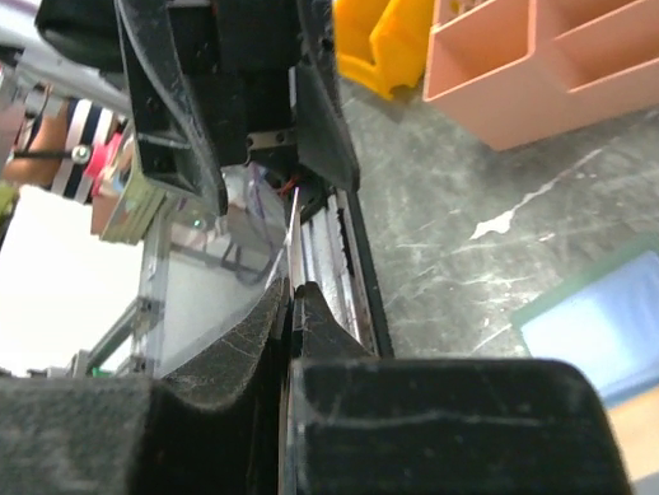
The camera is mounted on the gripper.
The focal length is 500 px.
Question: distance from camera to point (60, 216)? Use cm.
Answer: 251.9

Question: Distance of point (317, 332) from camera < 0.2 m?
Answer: Yes

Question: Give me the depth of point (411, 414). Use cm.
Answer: 3.3

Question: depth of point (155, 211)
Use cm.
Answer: 108.5

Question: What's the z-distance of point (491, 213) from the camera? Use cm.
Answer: 39.5

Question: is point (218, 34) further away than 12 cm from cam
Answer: Yes

